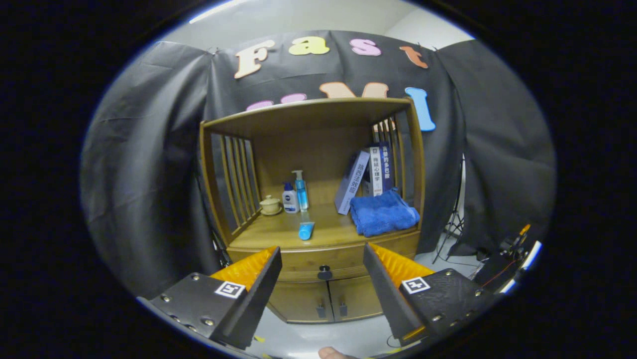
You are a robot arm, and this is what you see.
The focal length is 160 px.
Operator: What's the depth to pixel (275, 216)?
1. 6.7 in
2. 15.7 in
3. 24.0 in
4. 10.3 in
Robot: 3
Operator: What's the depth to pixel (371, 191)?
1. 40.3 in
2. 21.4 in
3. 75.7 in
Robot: 2
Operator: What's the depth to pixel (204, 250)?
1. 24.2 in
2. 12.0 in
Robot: 1
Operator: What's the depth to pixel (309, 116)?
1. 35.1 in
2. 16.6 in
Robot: 2
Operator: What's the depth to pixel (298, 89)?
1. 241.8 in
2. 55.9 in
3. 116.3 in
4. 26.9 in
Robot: 4
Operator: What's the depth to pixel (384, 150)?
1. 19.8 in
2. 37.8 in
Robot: 1
